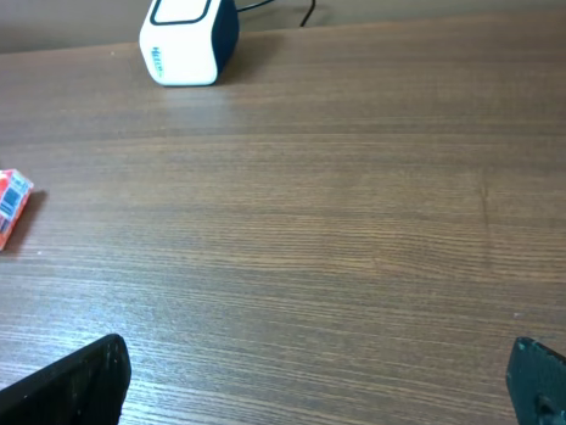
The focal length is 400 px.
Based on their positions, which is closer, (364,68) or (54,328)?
(54,328)

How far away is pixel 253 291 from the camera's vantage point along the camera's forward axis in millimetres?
270

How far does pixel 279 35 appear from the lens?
52.7cm

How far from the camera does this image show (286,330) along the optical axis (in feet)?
0.809

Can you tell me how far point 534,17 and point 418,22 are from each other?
0.136 meters

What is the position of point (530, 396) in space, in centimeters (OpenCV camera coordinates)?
(5.4, 4.0, 8.0)

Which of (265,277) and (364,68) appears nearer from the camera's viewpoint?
(265,277)

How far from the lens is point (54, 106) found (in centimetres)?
51.0

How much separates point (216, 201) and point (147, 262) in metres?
0.072

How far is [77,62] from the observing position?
0.587 metres

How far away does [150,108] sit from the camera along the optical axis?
46.1 centimetres

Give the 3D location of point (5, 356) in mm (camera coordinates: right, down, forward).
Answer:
(-183, 95, 278)

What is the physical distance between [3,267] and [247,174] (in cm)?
20.9

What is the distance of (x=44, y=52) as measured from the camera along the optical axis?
2.081 ft

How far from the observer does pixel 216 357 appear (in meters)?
0.245

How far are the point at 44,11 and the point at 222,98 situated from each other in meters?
0.378

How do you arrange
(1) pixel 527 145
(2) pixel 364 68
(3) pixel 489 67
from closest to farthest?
(1) pixel 527 145 < (3) pixel 489 67 < (2) pixel 364 68

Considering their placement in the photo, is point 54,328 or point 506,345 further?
point 54,328

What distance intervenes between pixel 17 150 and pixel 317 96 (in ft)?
1.091

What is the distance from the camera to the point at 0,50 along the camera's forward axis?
69.4cm

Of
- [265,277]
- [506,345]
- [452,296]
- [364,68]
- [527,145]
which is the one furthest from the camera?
[364,68]

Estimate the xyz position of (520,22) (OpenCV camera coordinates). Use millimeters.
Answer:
(280, -224, 437)

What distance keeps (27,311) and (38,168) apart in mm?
181
